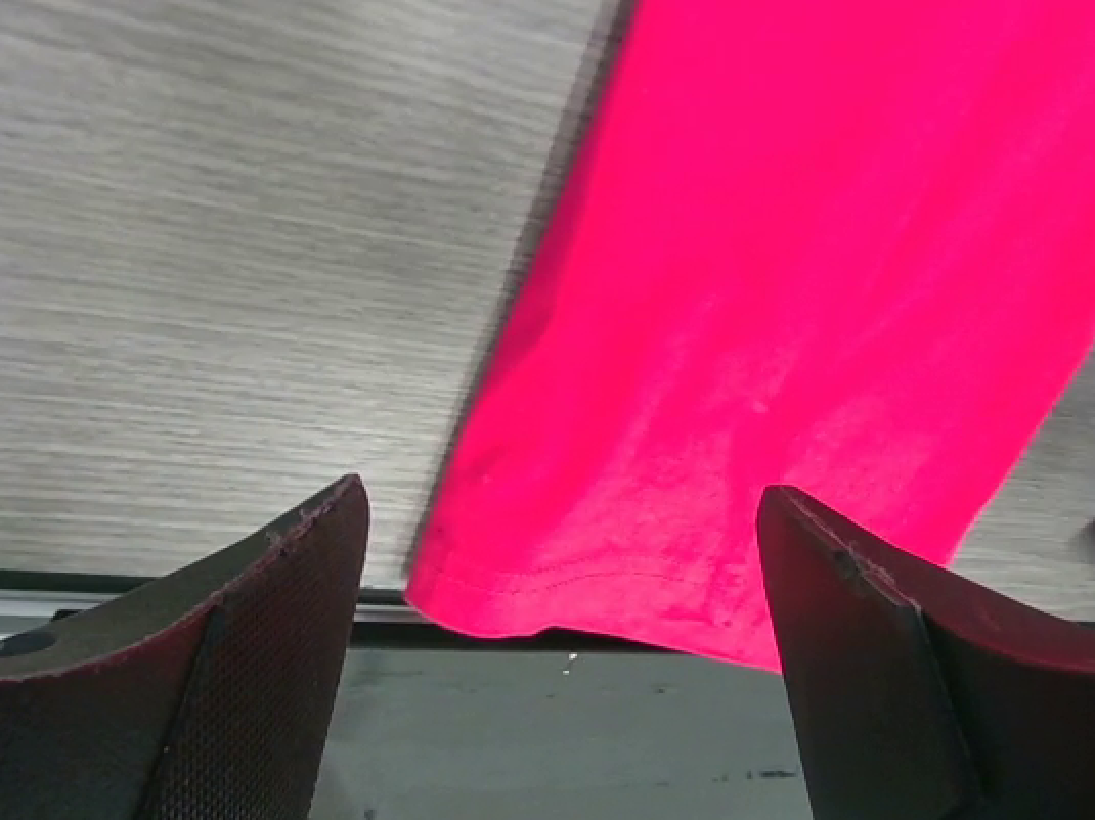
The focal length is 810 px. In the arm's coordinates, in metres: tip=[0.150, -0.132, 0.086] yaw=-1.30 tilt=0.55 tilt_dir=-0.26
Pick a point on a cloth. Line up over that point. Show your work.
Cloth: at (893, 150)
Spot straight below the gripper: (487, 368)
Offset right in the image ≈ 0.118 m
Offset up in the image ≈ 0.053 m
Image right, in the arm's axes = (cos(yaw), sin(yaw)) = (cos(-1.30), sin(-1.30)) = (0.267, -0.964)
Image up, in the arm's axes = (-sin(yaw), cos(yaw)) = (0.964, 0.267)
Move = offset right × image right + offset up × image up = 0.118 × (0.267, -0.964) + 0.053 × (0.964, 0.267) = (0.083, -0.100) m
New position = tip + move = (0.150, -0.132) + (0.083, -0.100) = (0.233, -0.232) m
Length of the move = √(0.083² + (-0.100)²) = 0.130 m
Lined up before moving (within 0.02 m)? 0.130 ≥ 0.02, so no
